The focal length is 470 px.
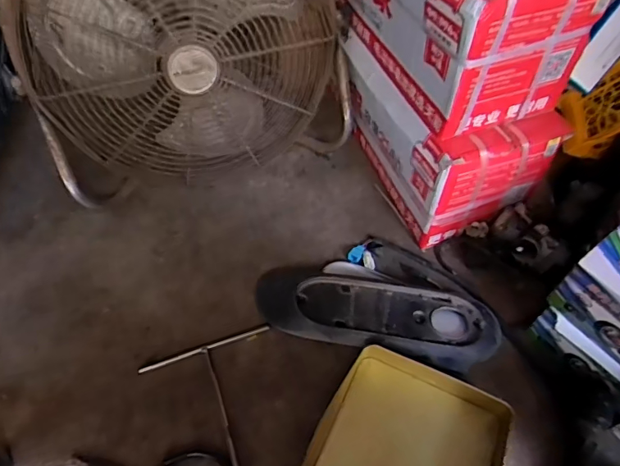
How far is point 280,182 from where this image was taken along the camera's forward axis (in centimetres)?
92.4

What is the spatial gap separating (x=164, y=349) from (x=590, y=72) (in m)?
0.765

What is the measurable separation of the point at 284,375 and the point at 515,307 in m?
0.412

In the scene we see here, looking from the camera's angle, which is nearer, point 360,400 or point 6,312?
point 360,400

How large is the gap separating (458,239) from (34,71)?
2.308ft

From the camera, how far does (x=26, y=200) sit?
0.901m

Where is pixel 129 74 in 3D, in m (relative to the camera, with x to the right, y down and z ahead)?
(-0.261, -0.229, 0.685)

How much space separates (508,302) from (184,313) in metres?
0.542

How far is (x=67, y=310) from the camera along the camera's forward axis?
2.530ft

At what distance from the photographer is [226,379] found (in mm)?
697

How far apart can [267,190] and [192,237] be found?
171 mm

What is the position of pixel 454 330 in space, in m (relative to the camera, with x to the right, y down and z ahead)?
(0.219, 0.147, 0.718)

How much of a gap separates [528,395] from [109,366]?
1.999 feet

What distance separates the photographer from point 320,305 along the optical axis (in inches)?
28.95

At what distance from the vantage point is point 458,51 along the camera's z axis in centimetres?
58.0

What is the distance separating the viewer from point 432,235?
80.5cm

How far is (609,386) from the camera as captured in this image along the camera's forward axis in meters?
0.652

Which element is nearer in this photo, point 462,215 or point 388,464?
point 388,464

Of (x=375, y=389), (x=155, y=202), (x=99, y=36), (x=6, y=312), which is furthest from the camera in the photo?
(x=155, y=202)

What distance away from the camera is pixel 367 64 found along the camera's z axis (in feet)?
2.704

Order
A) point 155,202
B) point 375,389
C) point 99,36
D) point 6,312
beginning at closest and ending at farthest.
point 99,36
point 375,389
point 6,312
point 155,202

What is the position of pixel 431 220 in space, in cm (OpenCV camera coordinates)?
(19.8, -2.1, 76.9)

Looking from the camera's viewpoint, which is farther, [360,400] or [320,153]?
[320,153]
